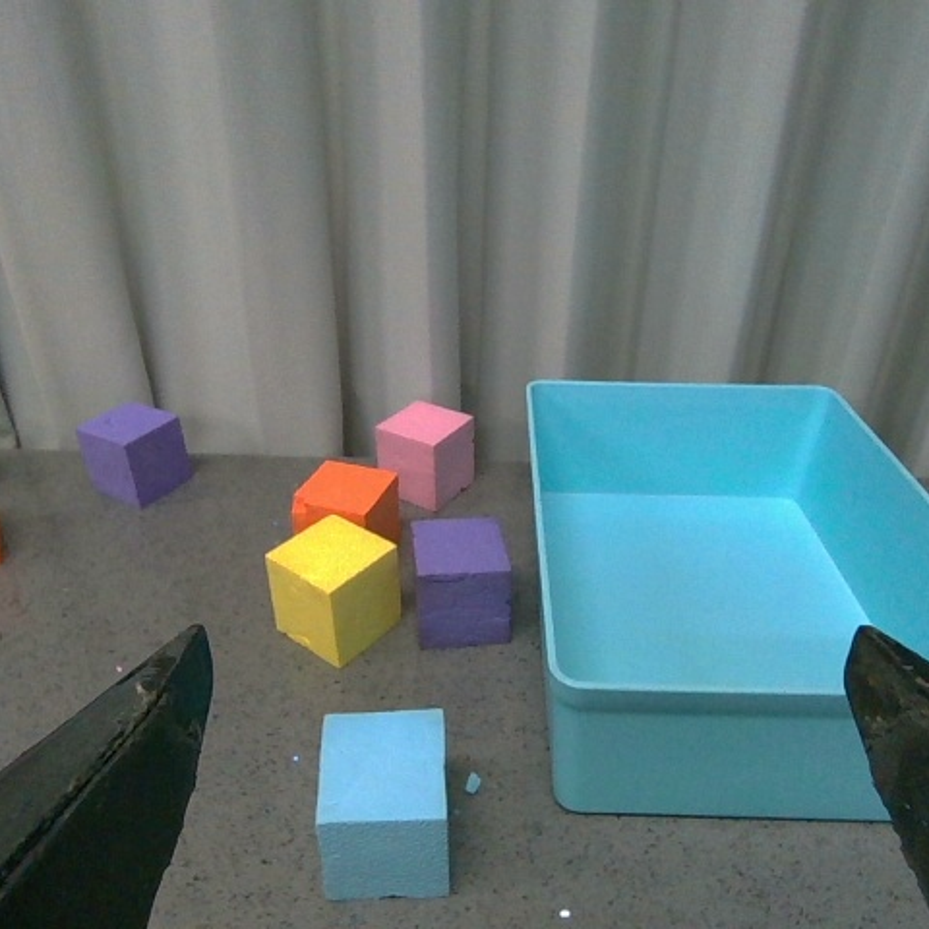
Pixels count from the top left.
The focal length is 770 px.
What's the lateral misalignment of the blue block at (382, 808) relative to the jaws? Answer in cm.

3.8 centimetres to the left, roughly.

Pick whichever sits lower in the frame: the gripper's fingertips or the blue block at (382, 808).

In the frame, the blue block at (382, 808) appears lower than the gripper's fingertips.

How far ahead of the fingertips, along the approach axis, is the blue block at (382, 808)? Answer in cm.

Estimated 13.9 centimetres.

